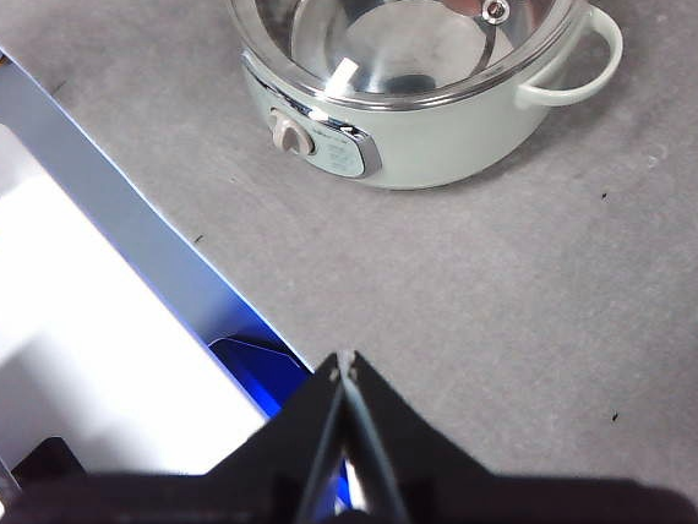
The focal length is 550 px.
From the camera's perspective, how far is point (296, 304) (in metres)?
0.440

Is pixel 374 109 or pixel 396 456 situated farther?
pixel 374 109

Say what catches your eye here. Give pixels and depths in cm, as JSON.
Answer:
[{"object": "pot", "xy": [458, 140], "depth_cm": 36.1}, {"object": "lid", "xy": [397, 31], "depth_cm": 45.3}]

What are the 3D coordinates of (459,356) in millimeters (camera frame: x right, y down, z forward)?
(83, 71, 413)

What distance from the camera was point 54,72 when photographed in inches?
21.01

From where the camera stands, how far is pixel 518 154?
450 millimetres

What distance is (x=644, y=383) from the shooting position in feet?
1.281

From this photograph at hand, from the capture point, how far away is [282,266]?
45.1 cm

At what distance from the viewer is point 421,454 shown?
0.085 metres

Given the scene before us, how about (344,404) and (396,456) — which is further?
(344,404)

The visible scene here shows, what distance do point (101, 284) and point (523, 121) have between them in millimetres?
361

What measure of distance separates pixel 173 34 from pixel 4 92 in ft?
4.257

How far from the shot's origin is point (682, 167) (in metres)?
0.430

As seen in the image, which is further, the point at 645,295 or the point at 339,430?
the point at 645,295

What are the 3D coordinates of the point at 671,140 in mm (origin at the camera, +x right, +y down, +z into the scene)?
(253, -96, 437)

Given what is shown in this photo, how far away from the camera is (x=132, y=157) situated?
0.496m

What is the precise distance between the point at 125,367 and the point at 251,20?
0.929 ft

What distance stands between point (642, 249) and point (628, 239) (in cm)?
1.2
